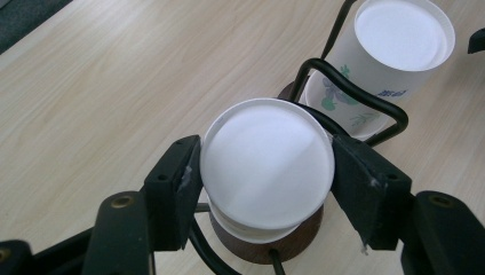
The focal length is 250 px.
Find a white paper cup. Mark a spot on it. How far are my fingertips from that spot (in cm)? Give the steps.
Where the fingertips would meet: at (263, 154), depth ~ 11.4 cm
White paper cup: at (267, 152), depth ~ 9.3 cm
Ahead = object depth - fingertip depth = 9.3 - 11.4 = -2.1 cm
Right of the fingertips ~ 0.0 cm
Down from the fingertips ~ -0.2 cm
Straight-line distance = sqrt(ahead**2 + right**2 + down**2) = sqrt((-2.1)**2 + 0.0**2 + (-0.2)**2) = 2.1 cm
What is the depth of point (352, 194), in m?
0.084
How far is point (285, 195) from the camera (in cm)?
8.8
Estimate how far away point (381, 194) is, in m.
0.069
